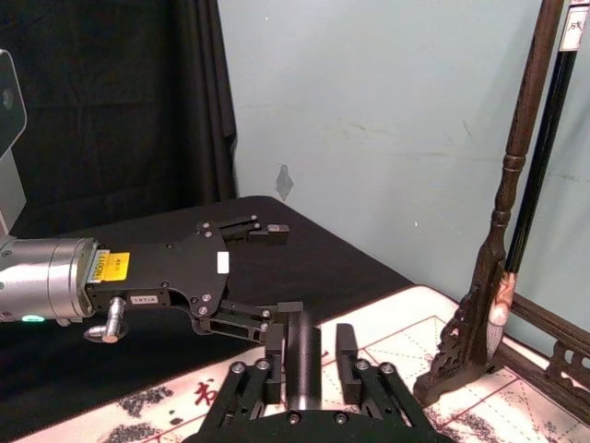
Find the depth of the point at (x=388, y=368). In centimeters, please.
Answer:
Looks like 14.4 cm.
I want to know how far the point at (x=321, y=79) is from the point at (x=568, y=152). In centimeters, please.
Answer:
roughly 37.1 cm
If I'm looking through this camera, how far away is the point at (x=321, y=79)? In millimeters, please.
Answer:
I'd say 582 mm.
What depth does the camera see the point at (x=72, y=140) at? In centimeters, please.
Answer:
Around 74.0 cm.
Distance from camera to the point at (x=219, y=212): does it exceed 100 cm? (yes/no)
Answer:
No
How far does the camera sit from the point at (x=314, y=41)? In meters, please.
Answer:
The depth is 0.574 m.
